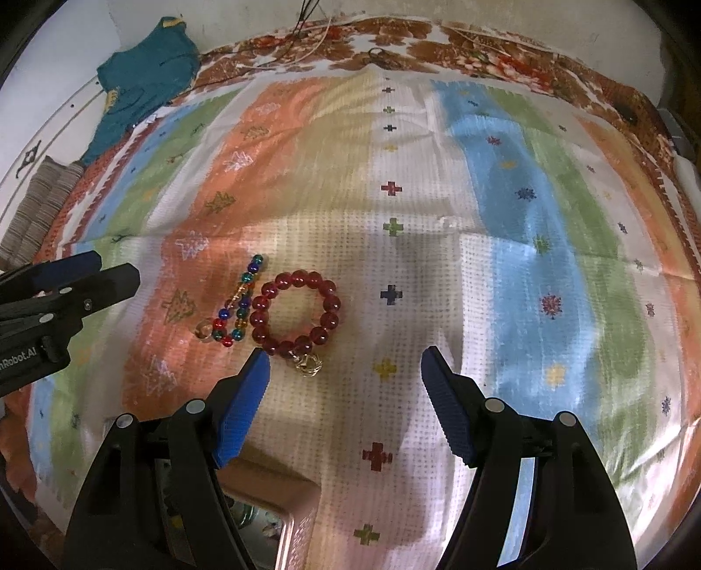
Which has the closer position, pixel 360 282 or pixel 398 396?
pixel 398 396

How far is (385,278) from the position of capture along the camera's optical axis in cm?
20.3

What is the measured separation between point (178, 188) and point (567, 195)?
1.618ft

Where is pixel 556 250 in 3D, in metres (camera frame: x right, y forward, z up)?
(0.192, 0.196, 0.034)

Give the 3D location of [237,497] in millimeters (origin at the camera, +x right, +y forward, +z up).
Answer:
(-53, 89, -99)

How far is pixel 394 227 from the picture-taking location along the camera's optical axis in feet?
0.700

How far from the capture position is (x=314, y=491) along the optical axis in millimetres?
134

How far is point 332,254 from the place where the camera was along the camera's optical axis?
218mm

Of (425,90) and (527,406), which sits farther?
(425,90)

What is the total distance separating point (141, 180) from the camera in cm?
31.5

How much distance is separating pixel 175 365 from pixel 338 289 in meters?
0.155

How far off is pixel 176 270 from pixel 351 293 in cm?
17.6

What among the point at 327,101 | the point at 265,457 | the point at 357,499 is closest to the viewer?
the point at 357,499

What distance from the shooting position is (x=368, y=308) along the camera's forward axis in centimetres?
19.6

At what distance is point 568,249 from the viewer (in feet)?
0.645

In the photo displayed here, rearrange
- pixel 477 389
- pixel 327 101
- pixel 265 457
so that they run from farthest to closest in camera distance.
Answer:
pixel 327 101 → pixel 265 457 → pixel 477 389

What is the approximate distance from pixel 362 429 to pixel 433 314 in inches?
3.65

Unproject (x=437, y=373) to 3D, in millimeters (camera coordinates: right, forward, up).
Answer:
(34, 98, -34)

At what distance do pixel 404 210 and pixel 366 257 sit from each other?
0.180 feet

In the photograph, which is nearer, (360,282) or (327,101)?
(360,282)

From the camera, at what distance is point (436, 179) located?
0.243 metres

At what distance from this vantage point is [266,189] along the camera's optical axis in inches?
10.25

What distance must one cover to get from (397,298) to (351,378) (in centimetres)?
6.6
